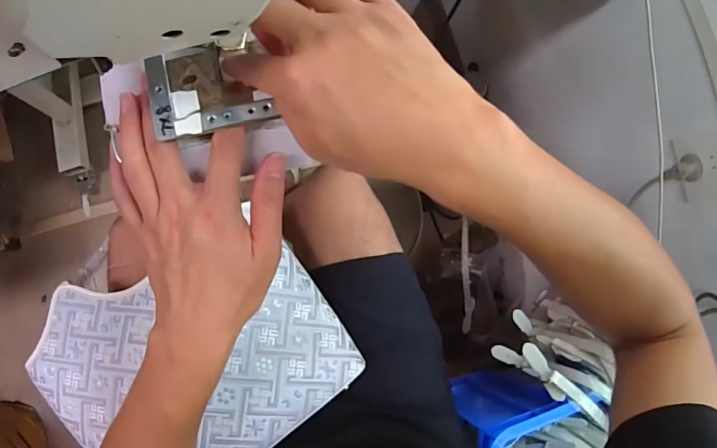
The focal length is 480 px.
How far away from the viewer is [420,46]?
24.4 cm

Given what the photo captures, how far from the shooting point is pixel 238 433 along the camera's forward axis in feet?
1.37

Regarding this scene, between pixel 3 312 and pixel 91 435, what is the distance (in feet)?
2.89

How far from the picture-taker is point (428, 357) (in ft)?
1.82

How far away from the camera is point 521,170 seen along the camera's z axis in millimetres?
243

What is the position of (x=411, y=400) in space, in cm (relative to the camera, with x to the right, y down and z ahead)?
(6.2, 19.2, 50.0)

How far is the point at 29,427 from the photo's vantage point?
0.93 metres

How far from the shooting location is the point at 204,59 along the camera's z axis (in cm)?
29.5

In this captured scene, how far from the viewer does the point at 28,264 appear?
0.99 m

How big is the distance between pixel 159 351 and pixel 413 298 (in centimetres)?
34.4

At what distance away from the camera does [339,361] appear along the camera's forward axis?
476 millimetres

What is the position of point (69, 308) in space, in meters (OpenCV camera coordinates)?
(-0.291, 0.083, 0.413)

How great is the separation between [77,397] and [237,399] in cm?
16.5

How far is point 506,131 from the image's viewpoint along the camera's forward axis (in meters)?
0.24

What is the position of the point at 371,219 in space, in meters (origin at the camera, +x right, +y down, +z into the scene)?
(0.016, -0.005, 0.578)
